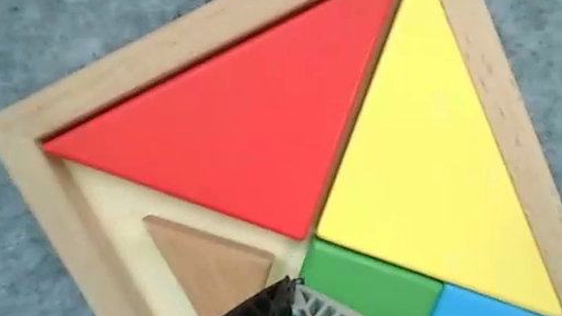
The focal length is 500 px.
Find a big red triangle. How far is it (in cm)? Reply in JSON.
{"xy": [240, 132], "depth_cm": 12.0}
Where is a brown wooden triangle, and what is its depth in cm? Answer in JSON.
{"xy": [213, 266], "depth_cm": 12.9}
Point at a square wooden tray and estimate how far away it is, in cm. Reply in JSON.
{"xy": [51, 205], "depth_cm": 12.6}
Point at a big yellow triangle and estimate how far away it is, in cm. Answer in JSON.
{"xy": [430, 188], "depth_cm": 12.2}
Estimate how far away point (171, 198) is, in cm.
13.2
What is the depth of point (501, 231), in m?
0.124
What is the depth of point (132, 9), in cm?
12.5
